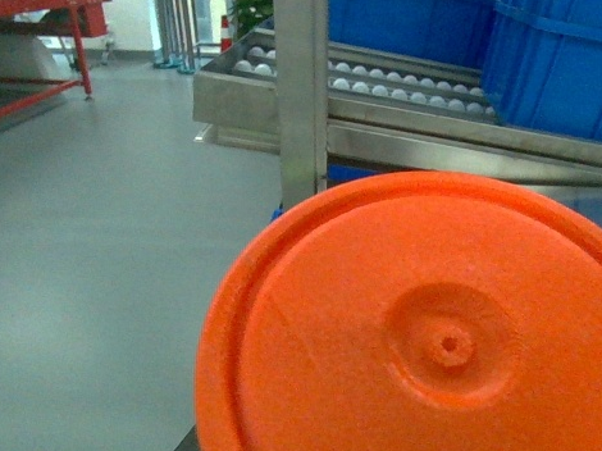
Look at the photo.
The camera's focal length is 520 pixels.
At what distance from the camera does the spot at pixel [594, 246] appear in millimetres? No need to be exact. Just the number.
66

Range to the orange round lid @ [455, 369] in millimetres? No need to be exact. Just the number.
66

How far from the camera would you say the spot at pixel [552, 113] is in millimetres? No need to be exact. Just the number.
771

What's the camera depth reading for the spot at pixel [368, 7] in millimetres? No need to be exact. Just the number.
1157

